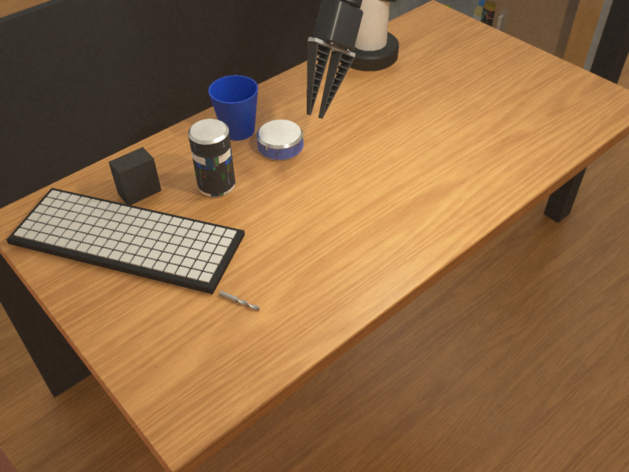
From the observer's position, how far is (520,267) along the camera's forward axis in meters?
2.257

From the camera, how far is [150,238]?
1.064 metres

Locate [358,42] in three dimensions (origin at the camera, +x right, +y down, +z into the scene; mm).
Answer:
(93, -406, 1407)

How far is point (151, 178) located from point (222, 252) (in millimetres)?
205

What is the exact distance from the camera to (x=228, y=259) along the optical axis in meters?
1.034

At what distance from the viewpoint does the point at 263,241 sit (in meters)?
1.077

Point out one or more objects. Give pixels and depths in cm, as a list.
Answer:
- cup (238,111): 120.2 cm

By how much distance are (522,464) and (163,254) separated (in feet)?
4.015

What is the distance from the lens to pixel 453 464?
1779 mm

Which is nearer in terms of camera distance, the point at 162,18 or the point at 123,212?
the point at 123,212

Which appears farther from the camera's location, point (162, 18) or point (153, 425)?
point (162, 18)

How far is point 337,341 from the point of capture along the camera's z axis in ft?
3.088

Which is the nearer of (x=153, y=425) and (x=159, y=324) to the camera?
(x=153, y=425)

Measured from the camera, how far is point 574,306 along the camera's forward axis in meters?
2.141

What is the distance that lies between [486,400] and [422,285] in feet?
3.377

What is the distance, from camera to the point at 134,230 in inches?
42.27

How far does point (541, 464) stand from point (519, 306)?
1.745 feet

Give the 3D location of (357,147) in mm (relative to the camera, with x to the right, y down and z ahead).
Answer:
(80, -164, 1242)
